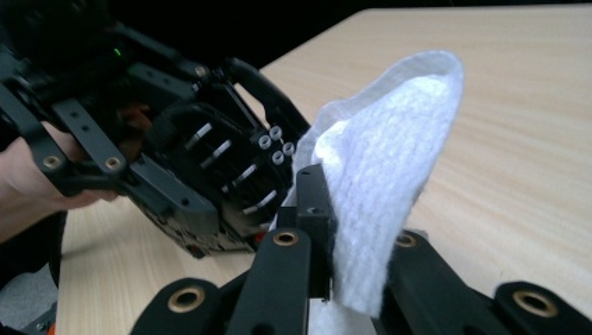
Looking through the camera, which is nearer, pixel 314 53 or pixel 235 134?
pixel 235 134

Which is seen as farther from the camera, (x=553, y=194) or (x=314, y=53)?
(x=314, y=53)

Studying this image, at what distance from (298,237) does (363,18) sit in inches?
23.07

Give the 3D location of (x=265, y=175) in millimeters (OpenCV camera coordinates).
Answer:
(-13, 4, 136)

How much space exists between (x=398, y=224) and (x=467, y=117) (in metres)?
0.236

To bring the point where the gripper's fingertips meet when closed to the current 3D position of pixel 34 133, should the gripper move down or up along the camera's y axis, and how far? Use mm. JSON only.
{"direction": "up", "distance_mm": 20}

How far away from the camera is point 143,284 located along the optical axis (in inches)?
9.62

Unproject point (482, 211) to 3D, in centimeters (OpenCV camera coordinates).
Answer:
(11.9, 2.8, 19.3)

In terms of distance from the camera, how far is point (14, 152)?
185 mm

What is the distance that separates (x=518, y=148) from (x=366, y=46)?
295 millimetres

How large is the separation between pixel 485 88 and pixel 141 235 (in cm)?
35.7

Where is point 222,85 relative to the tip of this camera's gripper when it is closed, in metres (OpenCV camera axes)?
(-0.044, -0.046, 0.036)

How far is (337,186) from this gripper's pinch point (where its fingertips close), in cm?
2.3

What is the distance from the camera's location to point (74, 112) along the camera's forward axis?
134 millimetres

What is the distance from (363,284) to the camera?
0.220 ft

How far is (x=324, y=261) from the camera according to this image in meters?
0.077

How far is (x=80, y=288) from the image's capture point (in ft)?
0.871

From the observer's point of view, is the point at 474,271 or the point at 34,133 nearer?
the point at 34,133

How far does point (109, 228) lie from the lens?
322 mm

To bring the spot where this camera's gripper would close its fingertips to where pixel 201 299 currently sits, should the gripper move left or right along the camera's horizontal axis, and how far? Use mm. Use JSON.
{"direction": "left", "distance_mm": 26}

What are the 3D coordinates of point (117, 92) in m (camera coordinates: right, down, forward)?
(-0.093, -0.039, 0.158)

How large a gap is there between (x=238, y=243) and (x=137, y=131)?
0.096 meters

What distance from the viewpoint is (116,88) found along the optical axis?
15.6 centimetres

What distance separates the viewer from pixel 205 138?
4.96 inches

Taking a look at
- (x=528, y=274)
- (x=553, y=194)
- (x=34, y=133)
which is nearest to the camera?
(x=34, y=133)

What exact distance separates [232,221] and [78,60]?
0.106 meters

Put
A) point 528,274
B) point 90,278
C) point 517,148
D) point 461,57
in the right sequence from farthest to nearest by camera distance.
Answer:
point 461,57 → point 90,278 → point 517,148 → point 528,274
